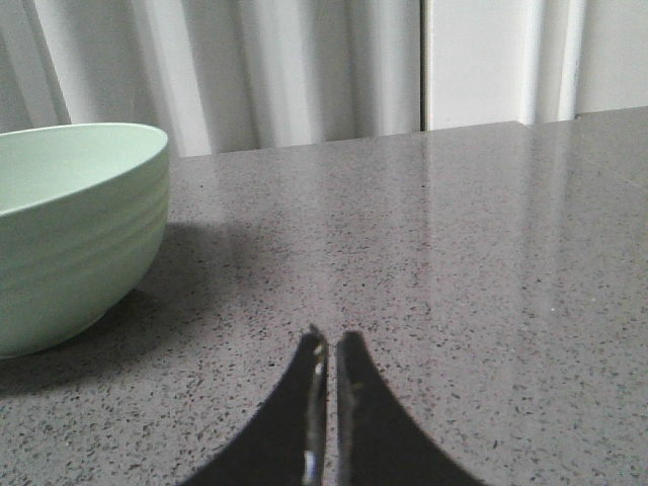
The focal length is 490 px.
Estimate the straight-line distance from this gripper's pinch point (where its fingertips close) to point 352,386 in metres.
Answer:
0.030

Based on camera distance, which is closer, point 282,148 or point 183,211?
point 183,211

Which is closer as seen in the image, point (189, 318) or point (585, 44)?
point (189, 318)

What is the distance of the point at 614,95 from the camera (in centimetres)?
63.0

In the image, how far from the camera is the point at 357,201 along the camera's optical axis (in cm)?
43.6

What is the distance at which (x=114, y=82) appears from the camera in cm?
61.0

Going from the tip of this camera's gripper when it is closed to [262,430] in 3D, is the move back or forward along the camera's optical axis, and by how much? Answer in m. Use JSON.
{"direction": "back", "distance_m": 0.042}

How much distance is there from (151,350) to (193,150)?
42.1cm

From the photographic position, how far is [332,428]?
10.1 centimetres

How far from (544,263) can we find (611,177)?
175 mm

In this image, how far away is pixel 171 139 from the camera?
2.109ft

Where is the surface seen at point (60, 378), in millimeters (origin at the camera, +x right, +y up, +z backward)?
(-134, -73, -251)

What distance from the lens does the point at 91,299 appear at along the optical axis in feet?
0.822

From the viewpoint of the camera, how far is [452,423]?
8.00 inches

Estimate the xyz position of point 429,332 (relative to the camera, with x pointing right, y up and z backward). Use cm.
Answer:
(5.3, -5.2, -25.8)

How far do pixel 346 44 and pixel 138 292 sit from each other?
1.359 ft

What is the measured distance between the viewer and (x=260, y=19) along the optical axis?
1.918ft

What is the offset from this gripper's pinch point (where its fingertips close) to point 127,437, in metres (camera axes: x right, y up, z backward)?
(-0.086, -0.055, -0.094)

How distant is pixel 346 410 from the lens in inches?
3.19

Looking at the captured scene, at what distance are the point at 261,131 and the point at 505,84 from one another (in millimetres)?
312

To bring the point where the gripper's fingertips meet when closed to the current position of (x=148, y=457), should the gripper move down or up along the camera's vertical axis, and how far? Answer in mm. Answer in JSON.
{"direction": "down", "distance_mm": 58}

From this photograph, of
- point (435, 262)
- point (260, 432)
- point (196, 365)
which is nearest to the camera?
point (260, 432)

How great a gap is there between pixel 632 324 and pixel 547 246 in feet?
0.289

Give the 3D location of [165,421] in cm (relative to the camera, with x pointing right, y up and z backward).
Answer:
(-7.1, -8.3, -21.8)

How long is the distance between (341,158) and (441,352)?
35.1 centimetres

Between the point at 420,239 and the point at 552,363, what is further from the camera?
the point at 420,239

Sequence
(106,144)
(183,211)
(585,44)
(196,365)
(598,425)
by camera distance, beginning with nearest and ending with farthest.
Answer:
(598,425) < (196,365) < (106,144) < (183,211) < (585,44)
